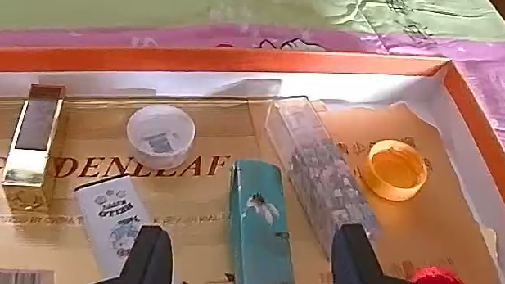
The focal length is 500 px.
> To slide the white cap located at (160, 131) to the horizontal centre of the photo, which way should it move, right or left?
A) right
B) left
A
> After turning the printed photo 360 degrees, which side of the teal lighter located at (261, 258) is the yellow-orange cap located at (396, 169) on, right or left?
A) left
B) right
B
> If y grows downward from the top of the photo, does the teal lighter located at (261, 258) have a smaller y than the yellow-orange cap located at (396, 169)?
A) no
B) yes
A
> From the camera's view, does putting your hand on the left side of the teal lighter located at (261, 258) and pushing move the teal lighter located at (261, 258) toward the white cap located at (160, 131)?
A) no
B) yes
A
